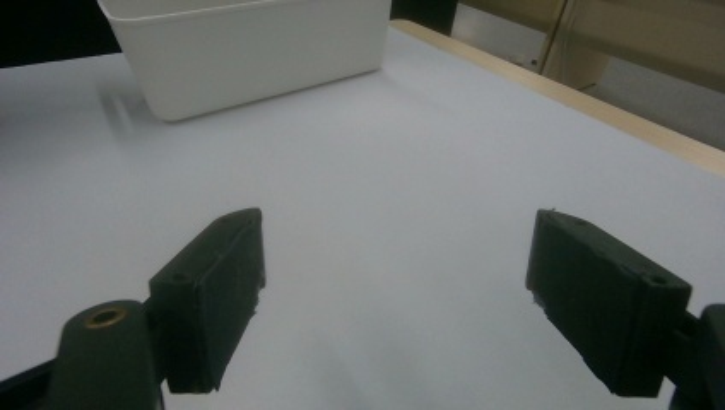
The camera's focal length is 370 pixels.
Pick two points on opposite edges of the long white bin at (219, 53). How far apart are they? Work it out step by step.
True span ≈ 25.1 cm
Edges: (129, 60), (380, 60)
Span in pixels = 380 − 129 = 251 px
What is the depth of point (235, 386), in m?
0.18
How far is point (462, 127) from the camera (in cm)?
36.2
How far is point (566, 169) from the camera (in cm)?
31.6
